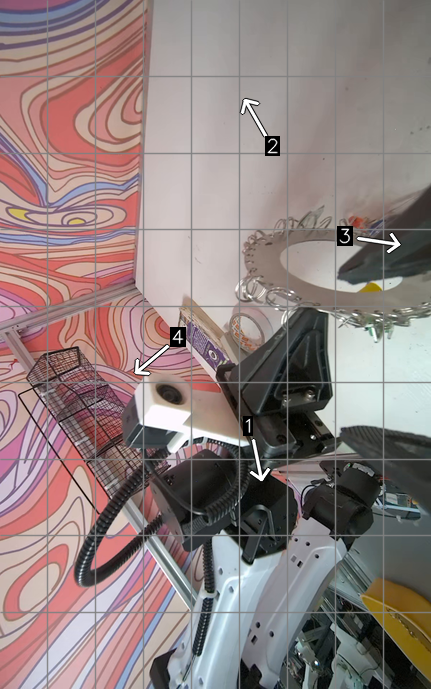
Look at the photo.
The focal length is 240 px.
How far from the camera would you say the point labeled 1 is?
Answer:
26.1 cm
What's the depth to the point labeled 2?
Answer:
30.4 cm
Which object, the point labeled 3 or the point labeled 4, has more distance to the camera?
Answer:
The point labeled 4
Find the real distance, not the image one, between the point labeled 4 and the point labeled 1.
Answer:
57.0 cm
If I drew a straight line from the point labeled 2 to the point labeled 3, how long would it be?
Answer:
38.1 cm
